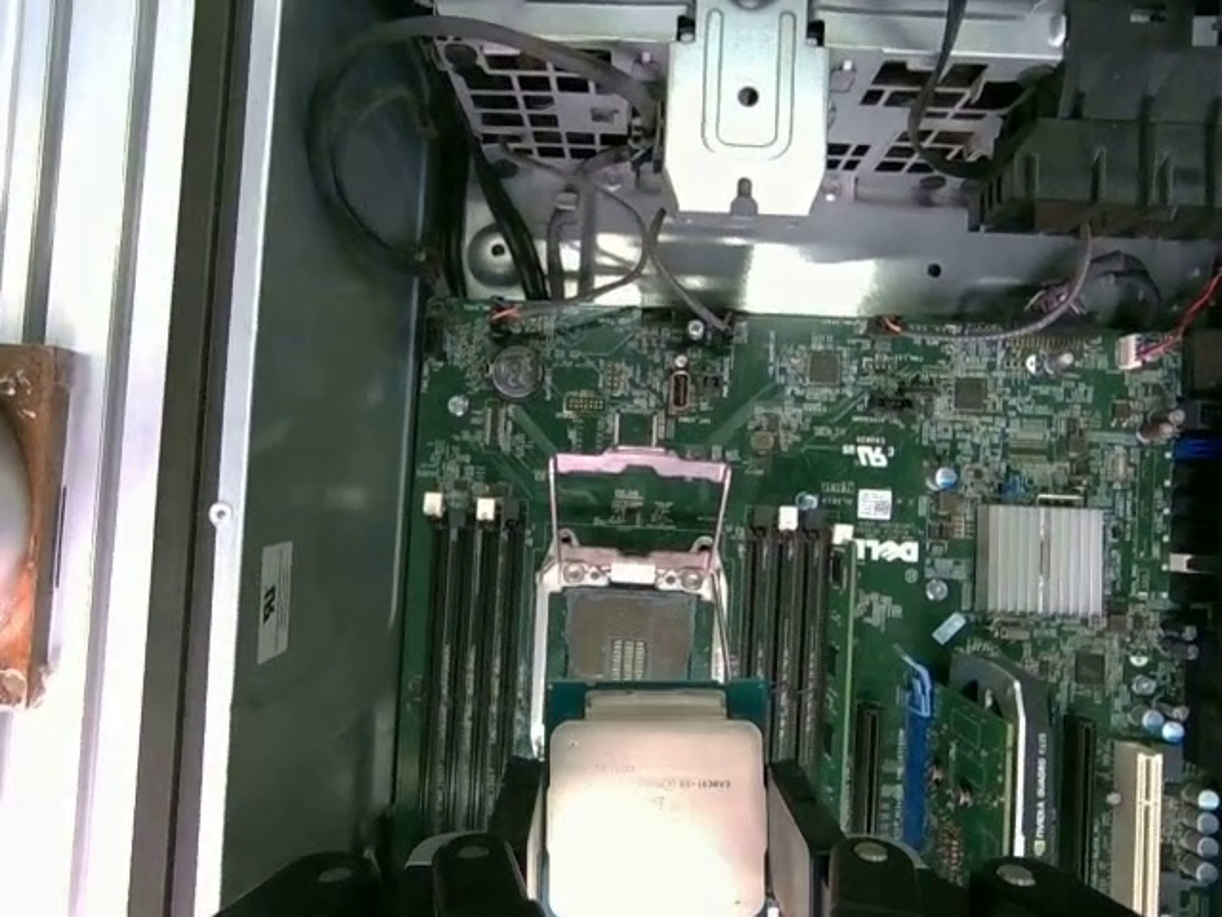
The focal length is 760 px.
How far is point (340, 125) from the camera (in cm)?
20.2
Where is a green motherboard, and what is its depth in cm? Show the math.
Pixel: (940, 574)
Edges: (407, 590), (1162, 621)
Apparent size = sqrt((1162 - 407)^2 + (621 - 590)^2) = 756 px
True size ≈ 29.9 cm
Depth = focal length * true size / apparent size = 760 * 29.9 / 756 = 30.1 cm
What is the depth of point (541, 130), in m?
0.29
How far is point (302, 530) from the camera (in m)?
0.21
